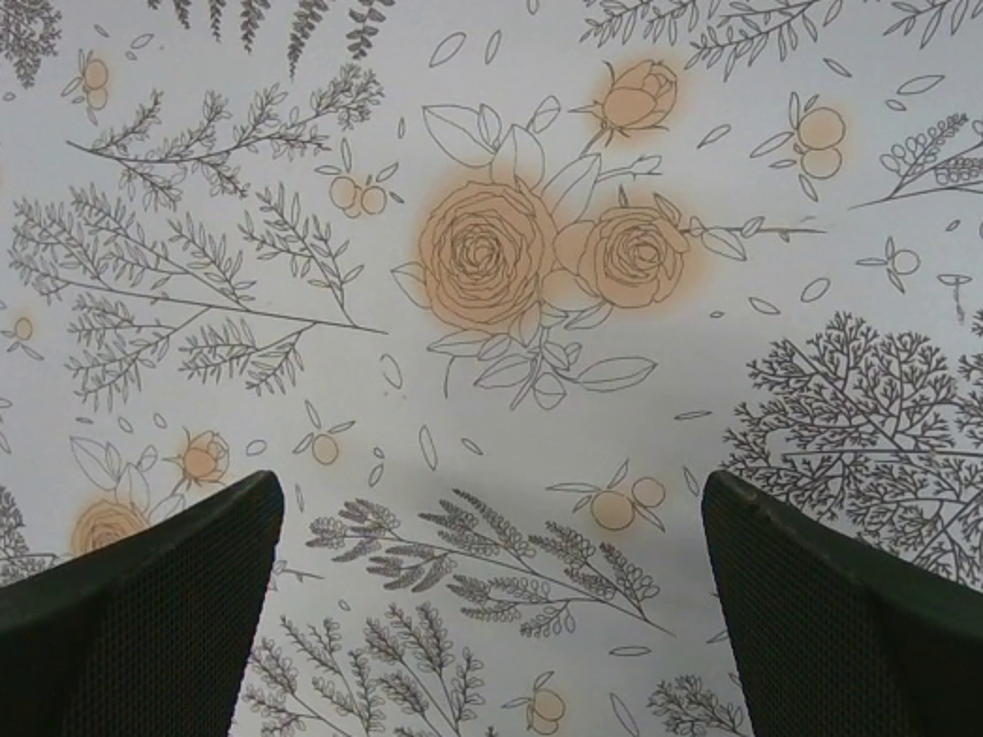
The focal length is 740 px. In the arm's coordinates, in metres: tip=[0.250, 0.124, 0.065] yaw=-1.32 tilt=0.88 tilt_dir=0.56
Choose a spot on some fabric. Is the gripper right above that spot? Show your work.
Fabric: pixel (489, 235)
Spot straight below the gripper: (562, 454)
Gap right in the image ≈ -0.021 m
Gap up in the image ≈ 0.059 m
Image right, in the arm's axes = (cos(yaw), sin(yaw)) = (cos(-1.32), sin(-1.32)) = (0.248, -0.969)
Image up, in the arm's axes = (-sin(yaw), cos(yaw)) = (0.969, 0.248)
Move = gap right × image right + gap up × image up = -0.021 × (0.248, -0.969) + 0.059 × (0.969, 0.248) = (0.052, 0.035) m
Goal = tip + move = (0.250, 0.124) + (0.052, 0.035) = (0.302, 0.159) m
Distance to move = √(0.052² + 0.035²) = 0.063 m
Lined up (within 0.02 m)? 0.063 ≥ 0.02, so no
